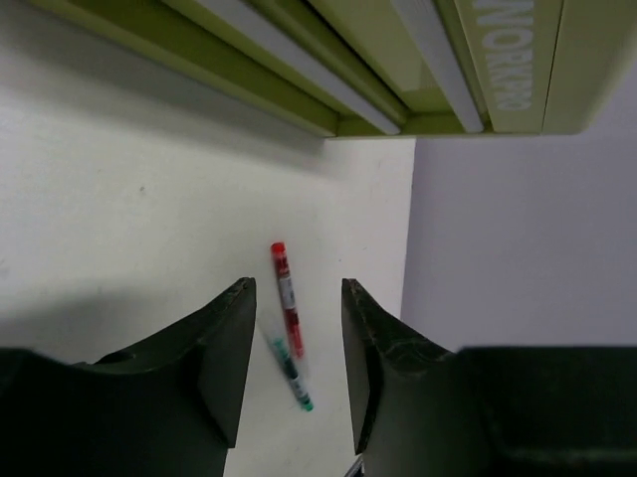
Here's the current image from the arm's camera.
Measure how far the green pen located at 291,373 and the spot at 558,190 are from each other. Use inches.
about 19.7 in
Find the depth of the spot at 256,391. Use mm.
about 305 mm
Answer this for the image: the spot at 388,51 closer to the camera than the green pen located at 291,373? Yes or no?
yes
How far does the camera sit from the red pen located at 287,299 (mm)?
about 320 mm
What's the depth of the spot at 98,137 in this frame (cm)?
about 17.4 cm
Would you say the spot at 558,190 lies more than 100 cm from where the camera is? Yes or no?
no
